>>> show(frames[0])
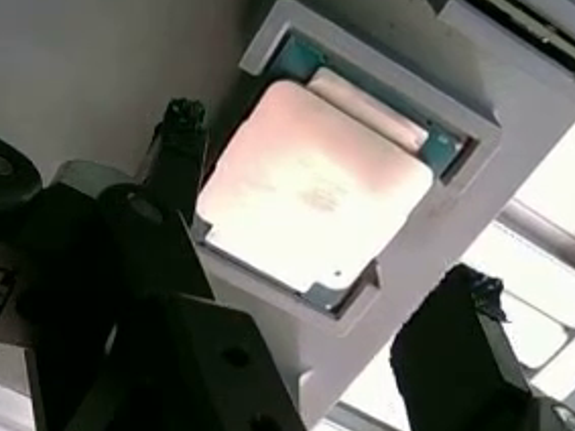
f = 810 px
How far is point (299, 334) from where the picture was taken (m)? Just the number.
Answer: 0.22
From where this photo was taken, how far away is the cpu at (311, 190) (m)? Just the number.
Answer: 0.18
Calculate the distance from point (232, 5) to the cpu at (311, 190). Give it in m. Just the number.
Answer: 0.04
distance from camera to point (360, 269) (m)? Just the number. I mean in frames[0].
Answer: 0.19
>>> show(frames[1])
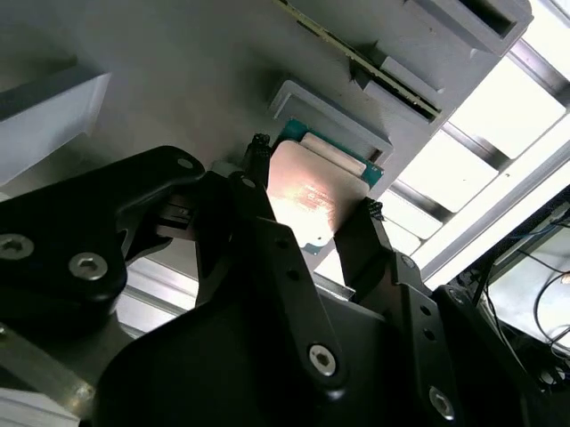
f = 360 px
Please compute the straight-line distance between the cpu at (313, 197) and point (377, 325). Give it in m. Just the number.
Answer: 0.07
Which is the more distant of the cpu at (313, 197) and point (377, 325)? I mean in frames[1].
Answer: cpu at (313, 197)
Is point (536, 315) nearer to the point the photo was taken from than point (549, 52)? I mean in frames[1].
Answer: No
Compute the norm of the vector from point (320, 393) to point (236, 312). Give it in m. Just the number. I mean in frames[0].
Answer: 0.14
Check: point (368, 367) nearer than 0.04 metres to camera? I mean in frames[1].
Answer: No
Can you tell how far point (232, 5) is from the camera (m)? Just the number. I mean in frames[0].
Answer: 0.18
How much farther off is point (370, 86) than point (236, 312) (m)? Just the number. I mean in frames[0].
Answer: 0.08
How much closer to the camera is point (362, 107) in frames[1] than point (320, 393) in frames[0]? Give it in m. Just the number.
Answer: 0.07
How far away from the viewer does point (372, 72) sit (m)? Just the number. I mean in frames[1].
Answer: 0.13
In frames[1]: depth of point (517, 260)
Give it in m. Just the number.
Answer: 1.13
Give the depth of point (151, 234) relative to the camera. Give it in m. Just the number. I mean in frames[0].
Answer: 0.11
